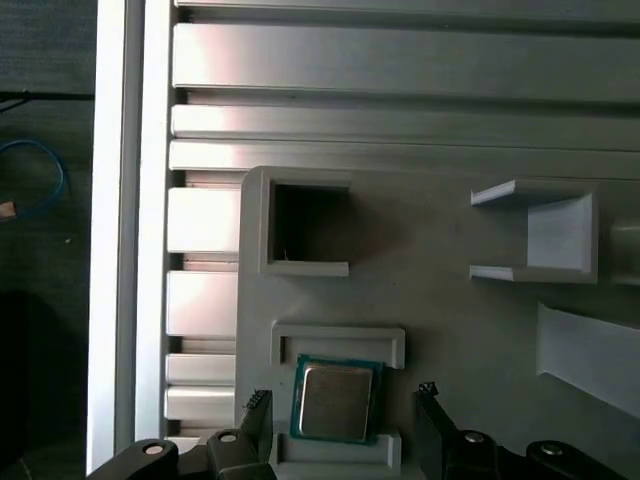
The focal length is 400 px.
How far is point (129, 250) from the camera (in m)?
0.192
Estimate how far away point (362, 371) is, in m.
0.171
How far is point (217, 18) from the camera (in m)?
0.195
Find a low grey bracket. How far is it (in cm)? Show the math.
Pixel: (561, 209)
Edge pixels: (533, 281), (535, 180)
Size in pixels = sqrt((535 - 533)^2 + (281 - 180)^2) = 101 px
True size ≈ 3.8 cm
Distance from the camera = focal length * true size / size in pixels = 400 * 3.8 / 101 = 15.0 cm
